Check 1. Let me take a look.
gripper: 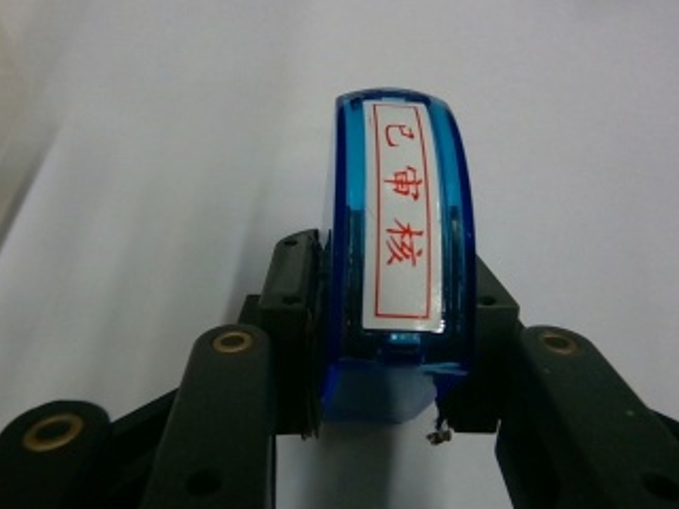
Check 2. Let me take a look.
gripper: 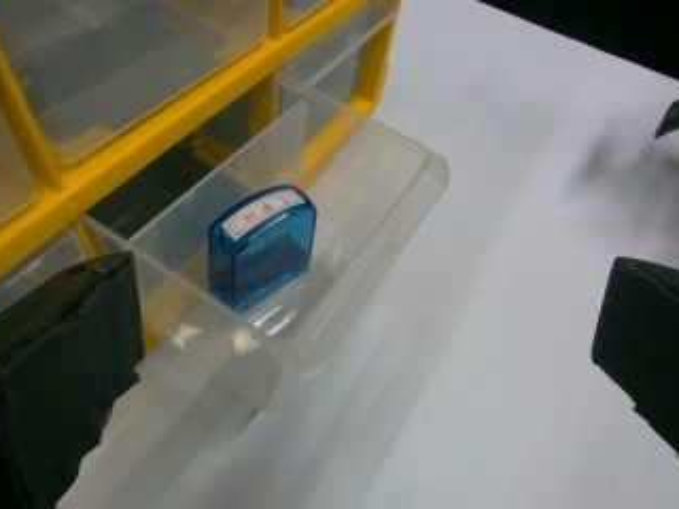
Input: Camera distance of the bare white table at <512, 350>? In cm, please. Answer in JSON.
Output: {"answer_cm": 27.4}
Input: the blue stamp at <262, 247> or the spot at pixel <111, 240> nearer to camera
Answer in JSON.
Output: {"answer": "spot at pixel <111, 240>"}
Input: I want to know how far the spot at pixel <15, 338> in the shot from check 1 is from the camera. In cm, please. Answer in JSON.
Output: {"answer_cm": 10.7}
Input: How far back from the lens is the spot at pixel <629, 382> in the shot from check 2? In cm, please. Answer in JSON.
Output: {"answer_cm": 8.3}
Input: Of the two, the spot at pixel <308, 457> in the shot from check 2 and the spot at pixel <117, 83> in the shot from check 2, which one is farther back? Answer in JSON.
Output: {"answer": "spot at pixel <308, 457> in the shot from check 2"}
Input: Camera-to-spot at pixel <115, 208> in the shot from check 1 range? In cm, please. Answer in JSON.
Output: {"answer_cm": 12.5}
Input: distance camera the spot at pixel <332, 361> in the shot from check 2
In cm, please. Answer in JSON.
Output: {"answer_cm": 25.2}
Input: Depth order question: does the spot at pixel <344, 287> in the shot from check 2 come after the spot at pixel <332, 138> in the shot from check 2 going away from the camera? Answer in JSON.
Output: {"answer": false}
